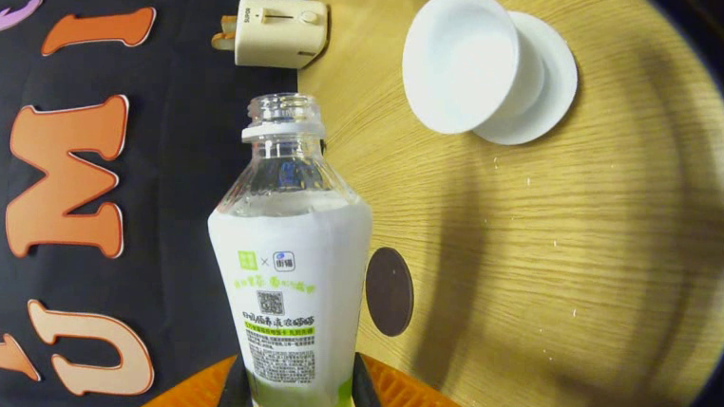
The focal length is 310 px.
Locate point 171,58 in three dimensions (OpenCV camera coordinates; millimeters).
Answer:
(-385, -380, 497)

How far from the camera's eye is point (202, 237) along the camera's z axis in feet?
1.736

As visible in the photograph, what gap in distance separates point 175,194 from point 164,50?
381mm

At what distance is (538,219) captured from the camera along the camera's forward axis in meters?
0.146

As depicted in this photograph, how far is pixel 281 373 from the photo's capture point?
0.296ft

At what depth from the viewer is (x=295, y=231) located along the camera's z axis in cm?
8.1

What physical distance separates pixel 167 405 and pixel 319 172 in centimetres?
11.0

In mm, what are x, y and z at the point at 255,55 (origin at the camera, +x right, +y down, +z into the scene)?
(-177, -318, 476)

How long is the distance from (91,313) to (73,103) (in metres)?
0.522

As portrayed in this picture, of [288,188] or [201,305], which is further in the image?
[201,305]

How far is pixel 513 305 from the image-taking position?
0.154 metres

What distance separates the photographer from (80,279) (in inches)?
15.62

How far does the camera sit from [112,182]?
435 millimetres

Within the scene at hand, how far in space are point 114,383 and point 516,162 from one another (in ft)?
2.824

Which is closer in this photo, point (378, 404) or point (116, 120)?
point (378, 404)

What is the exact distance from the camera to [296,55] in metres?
0.489
